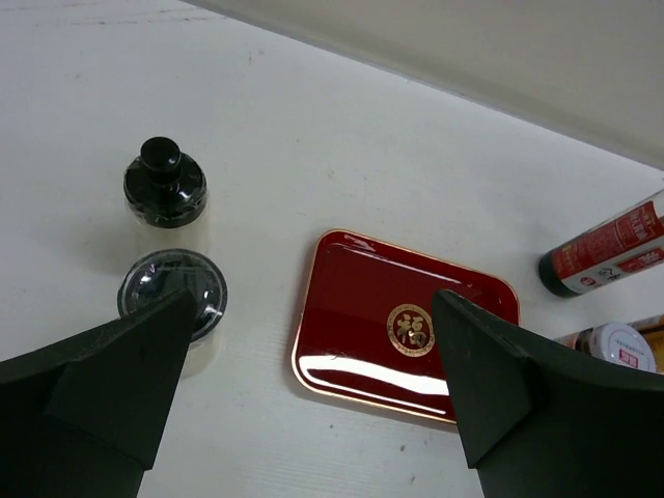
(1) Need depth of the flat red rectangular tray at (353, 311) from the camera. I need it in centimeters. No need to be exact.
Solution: 41 centimeters
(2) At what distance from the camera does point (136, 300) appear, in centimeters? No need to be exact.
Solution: 24 centimeters
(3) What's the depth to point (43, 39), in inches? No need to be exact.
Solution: 18 inches
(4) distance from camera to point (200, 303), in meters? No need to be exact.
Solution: 0.24 meters
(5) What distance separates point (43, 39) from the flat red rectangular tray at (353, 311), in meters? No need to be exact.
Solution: 0.45 meters
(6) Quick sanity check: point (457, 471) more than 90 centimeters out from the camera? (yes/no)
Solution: no
